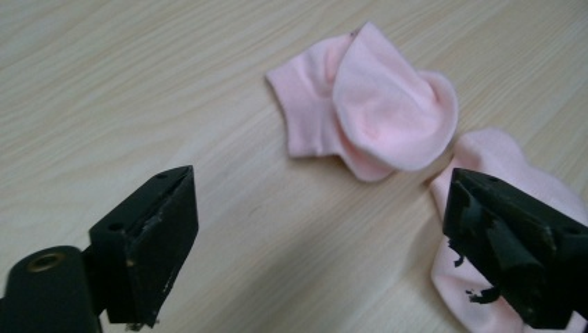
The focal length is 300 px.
Input: Measured side to side, is the pink sock seen at [370, 110] larger than 0.05 metres?
a. No
b. Yes
Output: b.
